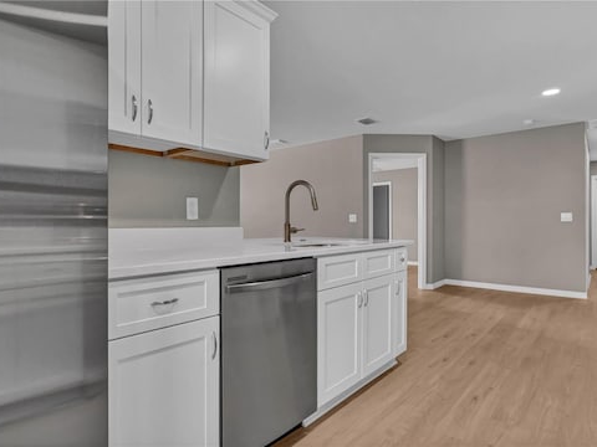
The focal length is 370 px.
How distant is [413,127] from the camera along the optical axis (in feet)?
17.3

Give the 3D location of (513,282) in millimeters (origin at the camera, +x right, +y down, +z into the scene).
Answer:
(3045, 846, 5618)

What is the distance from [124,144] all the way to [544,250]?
568 cm

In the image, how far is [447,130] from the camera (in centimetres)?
551

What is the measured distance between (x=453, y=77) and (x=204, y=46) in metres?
2.68

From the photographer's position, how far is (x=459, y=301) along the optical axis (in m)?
4.87

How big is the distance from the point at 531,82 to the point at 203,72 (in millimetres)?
3381

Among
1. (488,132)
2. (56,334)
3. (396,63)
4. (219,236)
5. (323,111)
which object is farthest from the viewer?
(488,132)

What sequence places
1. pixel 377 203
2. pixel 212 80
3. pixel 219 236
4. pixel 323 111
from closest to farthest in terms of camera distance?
pixel 212 80 → pixel 219 236 → pixel 323 111 → pixel 377 203

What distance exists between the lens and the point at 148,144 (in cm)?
157

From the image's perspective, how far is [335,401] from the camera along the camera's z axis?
1977 mm

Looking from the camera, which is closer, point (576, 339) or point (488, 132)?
point (576, 339)

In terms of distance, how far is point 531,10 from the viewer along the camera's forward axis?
97.5 inches

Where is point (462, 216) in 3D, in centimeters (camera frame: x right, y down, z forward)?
(252, -11, 602)

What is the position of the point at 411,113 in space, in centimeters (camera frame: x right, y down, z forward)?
(134, -134, 462)

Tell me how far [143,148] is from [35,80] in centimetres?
122

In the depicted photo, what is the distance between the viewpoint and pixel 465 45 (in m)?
2.90

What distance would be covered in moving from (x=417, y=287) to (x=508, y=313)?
1.66m

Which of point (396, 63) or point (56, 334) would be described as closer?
point (56, 334)

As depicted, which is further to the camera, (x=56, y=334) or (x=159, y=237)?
(x=159, y=237)

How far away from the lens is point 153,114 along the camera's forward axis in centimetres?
146

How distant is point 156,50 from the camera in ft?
4.79

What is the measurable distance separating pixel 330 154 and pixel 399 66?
272 cm
